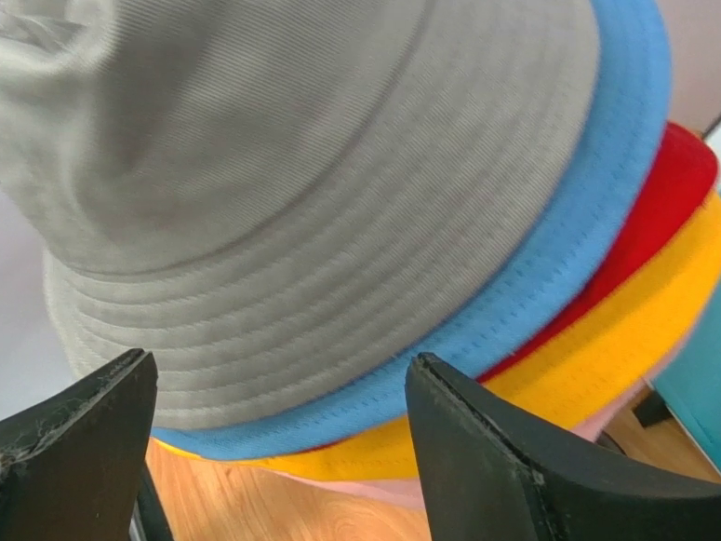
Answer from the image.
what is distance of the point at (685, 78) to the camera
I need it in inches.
around 25.4 inches
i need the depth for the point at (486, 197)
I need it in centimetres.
around 16.0 centimetres
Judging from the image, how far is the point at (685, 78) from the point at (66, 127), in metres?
around 0.657 metres
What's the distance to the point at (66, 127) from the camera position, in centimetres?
around 14.0 centimetres
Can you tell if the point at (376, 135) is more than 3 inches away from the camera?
yes
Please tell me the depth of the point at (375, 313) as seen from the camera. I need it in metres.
around 0.163 metres
